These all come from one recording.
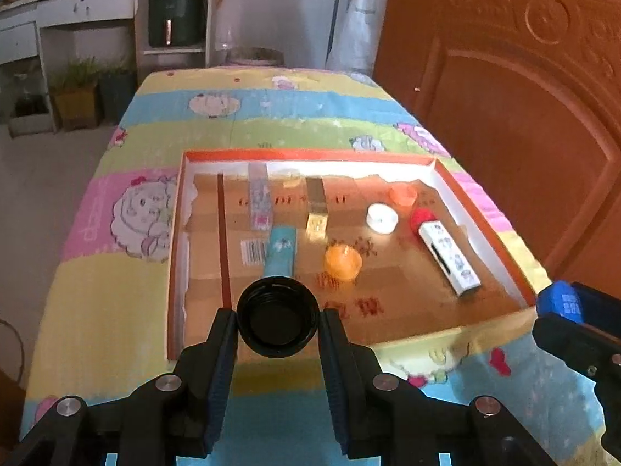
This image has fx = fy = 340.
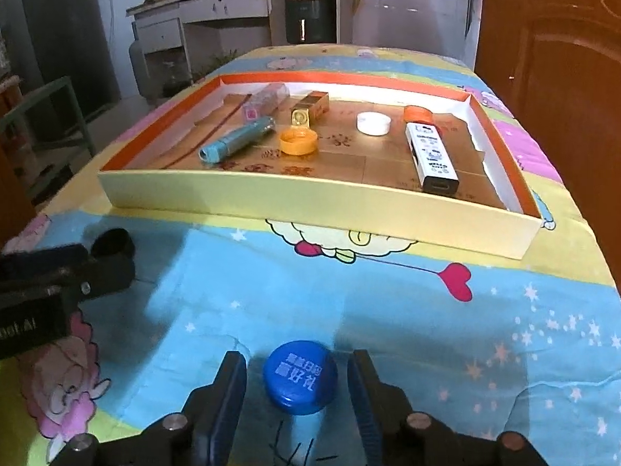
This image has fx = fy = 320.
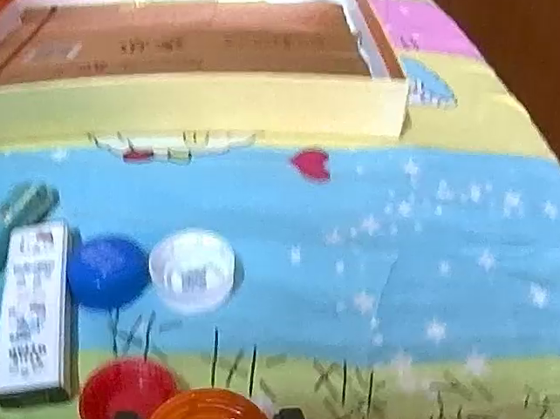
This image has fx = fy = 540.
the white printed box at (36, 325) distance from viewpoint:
18 centimetres.
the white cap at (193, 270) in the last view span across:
3 centimetres.
